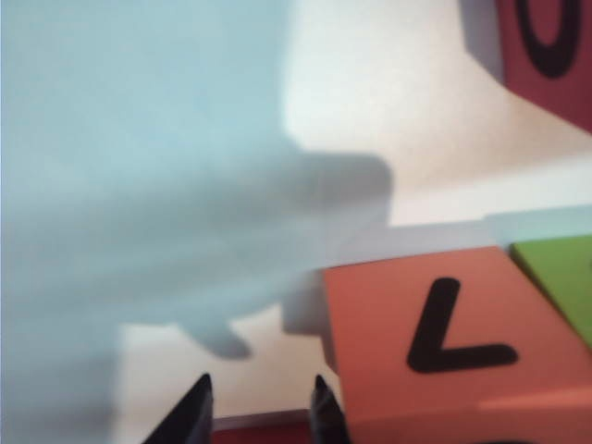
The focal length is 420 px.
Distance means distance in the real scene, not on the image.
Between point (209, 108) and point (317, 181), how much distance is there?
0.04 metres

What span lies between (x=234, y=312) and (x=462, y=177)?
0.08 m

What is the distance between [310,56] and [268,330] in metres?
0.09

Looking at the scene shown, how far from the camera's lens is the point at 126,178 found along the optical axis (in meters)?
0.12

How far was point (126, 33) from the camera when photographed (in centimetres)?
10.2

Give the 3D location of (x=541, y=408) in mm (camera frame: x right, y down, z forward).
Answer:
(41, 32, 73)

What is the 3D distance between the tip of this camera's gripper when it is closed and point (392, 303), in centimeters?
3.7

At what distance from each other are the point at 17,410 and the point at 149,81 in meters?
0.15

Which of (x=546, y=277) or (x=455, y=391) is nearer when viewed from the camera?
(x=455, y=391)

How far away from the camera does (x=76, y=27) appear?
0.333 feet

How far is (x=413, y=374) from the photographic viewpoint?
0.270 ft

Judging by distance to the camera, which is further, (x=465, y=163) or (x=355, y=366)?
(x=465, y=163)

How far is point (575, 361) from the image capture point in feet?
0.26

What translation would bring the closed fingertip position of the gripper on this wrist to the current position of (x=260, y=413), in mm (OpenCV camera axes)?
(-8, 36, 69)

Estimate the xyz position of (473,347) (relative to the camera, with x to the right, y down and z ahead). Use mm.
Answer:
(34, 25, 86)

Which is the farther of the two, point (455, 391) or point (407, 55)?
point (407, 55)

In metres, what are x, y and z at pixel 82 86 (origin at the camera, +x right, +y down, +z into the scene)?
(-0.057, -0.035, 0.108)

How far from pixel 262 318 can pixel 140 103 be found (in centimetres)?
7.7

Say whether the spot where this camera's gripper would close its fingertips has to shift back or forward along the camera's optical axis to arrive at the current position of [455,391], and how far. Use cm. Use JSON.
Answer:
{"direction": "back", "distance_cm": 1.7}

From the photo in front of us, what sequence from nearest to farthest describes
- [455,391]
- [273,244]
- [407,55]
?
[455,391]
[407,55]
[273,244]

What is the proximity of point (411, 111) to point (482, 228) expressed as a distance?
0.135 feet

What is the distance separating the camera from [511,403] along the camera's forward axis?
7.4 cm

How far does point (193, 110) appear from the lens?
10.9 cm

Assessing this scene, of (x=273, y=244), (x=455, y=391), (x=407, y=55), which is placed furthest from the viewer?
(x=273, y=244)

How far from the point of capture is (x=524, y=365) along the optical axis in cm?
8.0

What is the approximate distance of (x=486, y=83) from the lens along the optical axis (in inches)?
4.02

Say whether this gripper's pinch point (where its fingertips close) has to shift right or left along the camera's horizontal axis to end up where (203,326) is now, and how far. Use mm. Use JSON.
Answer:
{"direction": "left", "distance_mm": 25}
